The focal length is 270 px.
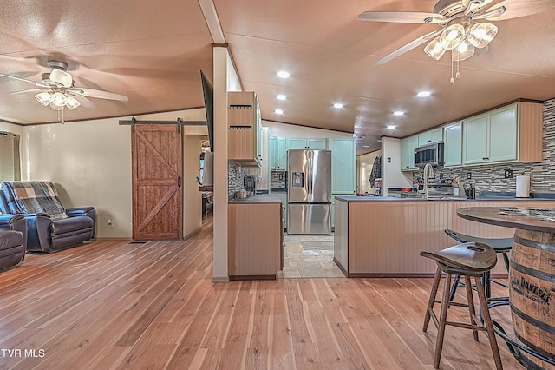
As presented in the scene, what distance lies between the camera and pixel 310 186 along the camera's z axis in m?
5.77

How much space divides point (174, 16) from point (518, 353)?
11.3 feet

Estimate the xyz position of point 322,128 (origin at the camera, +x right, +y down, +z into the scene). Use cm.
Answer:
(107, -134, 654)

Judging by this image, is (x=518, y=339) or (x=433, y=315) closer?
(x=518, y=339)

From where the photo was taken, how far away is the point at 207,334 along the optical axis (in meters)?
1.98

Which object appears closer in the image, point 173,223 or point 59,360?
point 59,360

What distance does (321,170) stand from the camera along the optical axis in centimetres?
580

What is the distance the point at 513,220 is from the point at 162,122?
5317 mm

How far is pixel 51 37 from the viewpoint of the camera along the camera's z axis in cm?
256

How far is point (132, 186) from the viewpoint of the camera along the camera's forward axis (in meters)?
5.23

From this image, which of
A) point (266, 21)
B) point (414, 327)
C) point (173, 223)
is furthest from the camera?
point (173, 223)

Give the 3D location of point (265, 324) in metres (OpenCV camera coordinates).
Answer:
(-0.09, 1.08, 2.12)

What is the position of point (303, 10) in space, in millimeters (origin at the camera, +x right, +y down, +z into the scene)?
(210, -1426, 2244)

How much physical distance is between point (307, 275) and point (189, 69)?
9.83ft

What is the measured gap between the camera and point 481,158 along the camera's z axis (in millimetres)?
4102

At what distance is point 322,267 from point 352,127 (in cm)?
367

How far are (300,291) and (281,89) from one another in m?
2.93

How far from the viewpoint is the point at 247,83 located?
4270 millimetres

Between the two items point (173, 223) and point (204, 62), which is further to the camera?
point (173, 223)

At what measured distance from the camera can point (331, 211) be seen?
5992 mm

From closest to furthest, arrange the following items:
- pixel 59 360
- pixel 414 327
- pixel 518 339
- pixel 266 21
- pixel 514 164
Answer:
pixel 518 339
pixel 59 360
pixel 414 327
pixel 266 21
pixel 514 164

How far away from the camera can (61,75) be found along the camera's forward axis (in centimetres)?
292

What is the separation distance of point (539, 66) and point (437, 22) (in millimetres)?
1738
